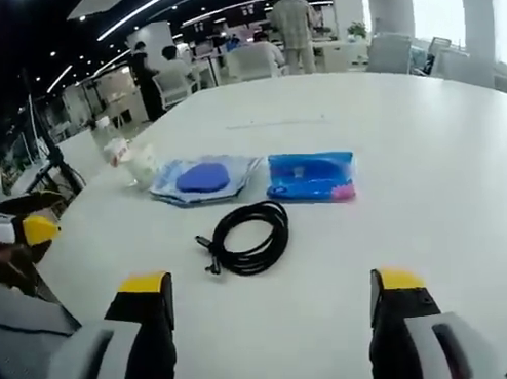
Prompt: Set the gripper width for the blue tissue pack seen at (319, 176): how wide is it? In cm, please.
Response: about 7.1 cm

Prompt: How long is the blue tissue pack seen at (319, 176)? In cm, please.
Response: about 12.3 cm

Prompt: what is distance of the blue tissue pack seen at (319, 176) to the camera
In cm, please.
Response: about 32.1 cm

